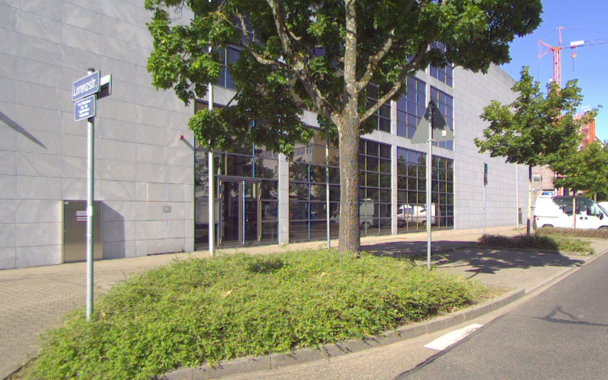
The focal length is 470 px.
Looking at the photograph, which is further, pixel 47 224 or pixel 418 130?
pixel 47 224

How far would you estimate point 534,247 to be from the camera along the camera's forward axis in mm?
17929

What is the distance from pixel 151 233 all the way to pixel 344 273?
397 inches

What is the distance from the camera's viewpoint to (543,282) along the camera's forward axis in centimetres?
1027

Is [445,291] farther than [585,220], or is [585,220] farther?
[585,220]

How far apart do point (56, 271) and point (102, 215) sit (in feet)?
13.0

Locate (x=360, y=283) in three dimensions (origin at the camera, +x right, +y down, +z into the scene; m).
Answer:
(0.77, 1.22, 6.34)

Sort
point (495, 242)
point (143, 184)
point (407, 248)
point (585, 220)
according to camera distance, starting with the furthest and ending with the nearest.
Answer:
point (585, 220), point (495, 242), point (407, 248), point (143, 184)

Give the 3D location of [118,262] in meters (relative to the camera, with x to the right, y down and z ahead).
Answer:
(-4.77, 1.79, 12.03)

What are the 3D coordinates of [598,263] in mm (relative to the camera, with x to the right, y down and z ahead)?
(8753, 2084, 13834)

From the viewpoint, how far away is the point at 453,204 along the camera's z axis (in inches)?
1458

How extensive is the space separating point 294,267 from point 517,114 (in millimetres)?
15902

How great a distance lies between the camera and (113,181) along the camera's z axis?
1430cm

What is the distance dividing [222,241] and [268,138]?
8.02 metres

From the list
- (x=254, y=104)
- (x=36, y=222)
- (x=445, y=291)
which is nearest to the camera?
(x=445, y=291)

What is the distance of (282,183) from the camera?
2066cm

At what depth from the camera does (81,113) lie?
15.2 ft

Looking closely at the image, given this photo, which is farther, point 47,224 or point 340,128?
point 47,224

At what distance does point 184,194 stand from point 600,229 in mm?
24579

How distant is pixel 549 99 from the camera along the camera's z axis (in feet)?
58.5

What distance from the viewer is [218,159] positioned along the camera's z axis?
2865 centimetres

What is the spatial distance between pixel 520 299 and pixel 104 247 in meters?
11.4

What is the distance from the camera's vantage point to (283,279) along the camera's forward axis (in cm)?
673
